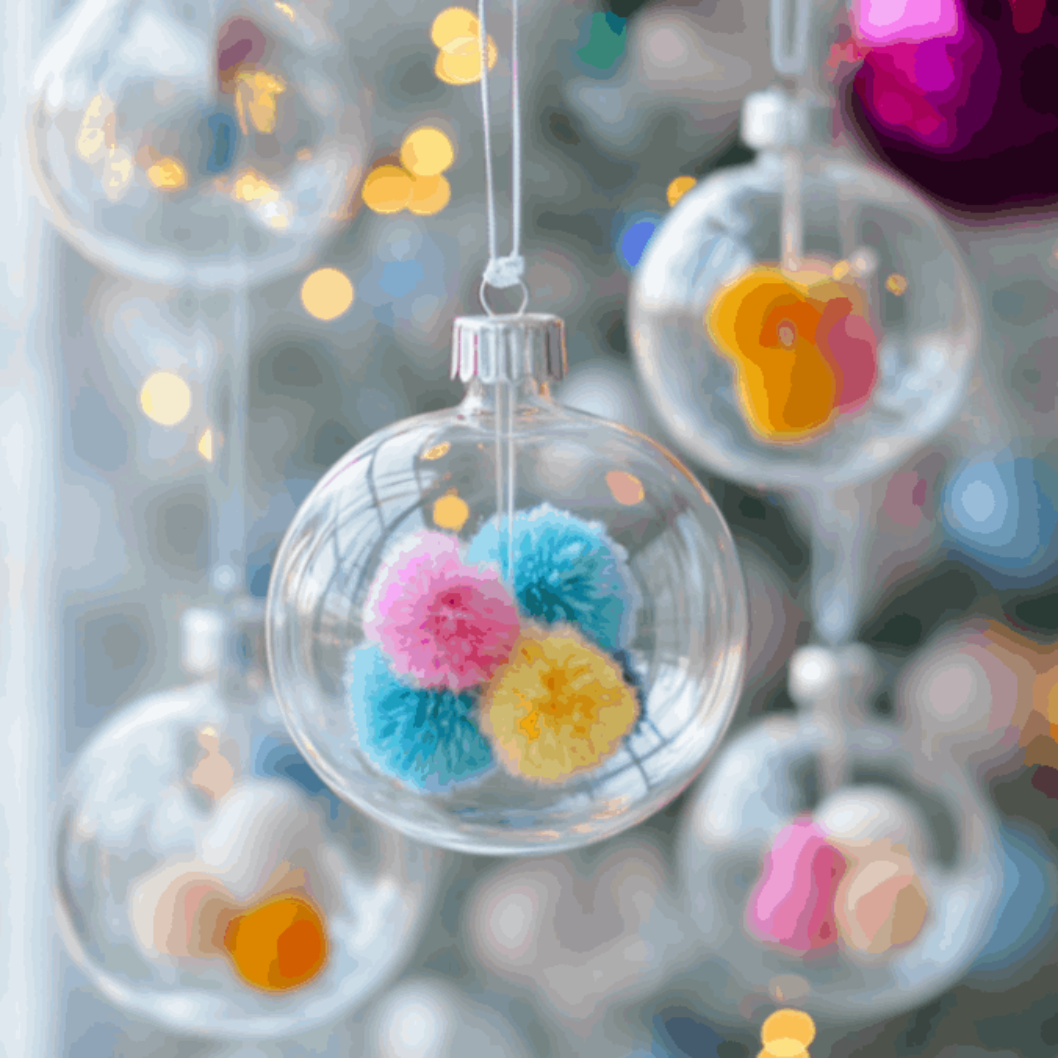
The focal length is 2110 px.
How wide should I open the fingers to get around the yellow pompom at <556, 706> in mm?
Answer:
25 mm
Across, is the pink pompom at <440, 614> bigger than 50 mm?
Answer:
no
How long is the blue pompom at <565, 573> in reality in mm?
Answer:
29 mm
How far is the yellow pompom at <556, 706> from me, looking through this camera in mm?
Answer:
346 mm
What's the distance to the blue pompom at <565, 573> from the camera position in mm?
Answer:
351 mm
